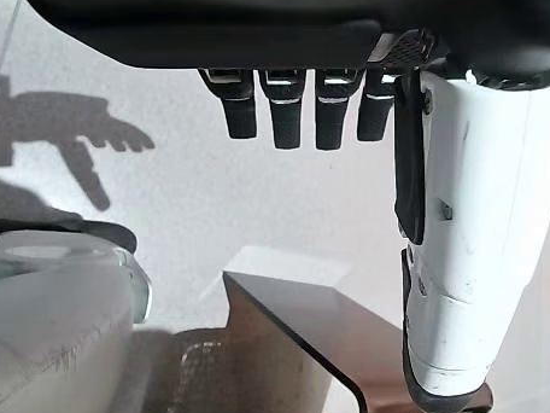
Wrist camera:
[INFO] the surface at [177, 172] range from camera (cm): 62
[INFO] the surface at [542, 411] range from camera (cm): 134
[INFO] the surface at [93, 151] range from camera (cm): 56
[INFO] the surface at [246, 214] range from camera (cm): 69
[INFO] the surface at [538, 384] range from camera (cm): 133
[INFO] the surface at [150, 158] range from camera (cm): 60
